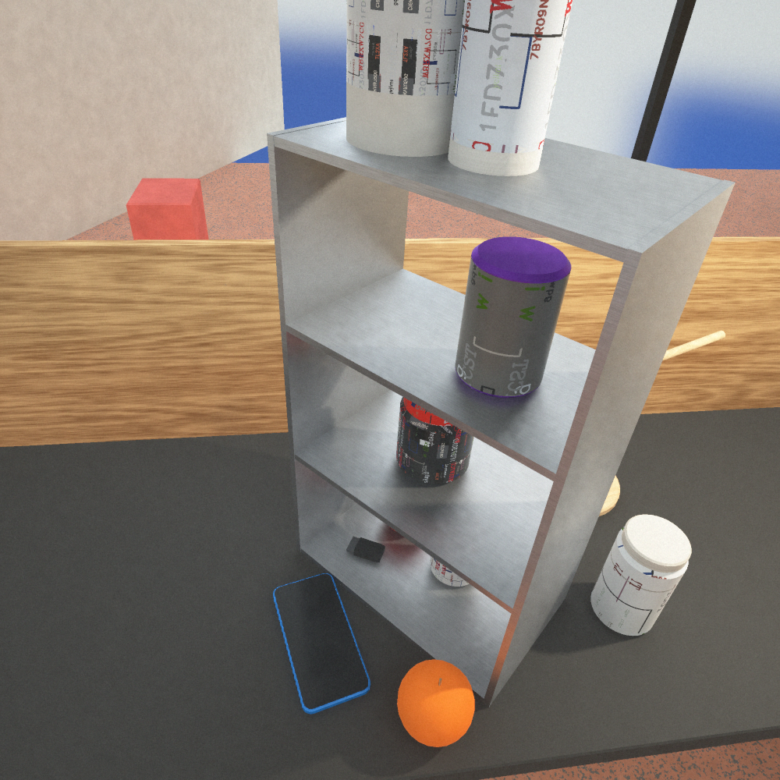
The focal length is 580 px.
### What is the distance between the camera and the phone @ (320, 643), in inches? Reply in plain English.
Maybe 25.4in.

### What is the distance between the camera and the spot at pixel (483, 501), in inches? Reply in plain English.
Maybe 23.8in.

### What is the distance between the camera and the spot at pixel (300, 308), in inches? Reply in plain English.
Maybe 21.7in.

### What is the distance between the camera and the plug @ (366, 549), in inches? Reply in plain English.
Maybe 29.1in.

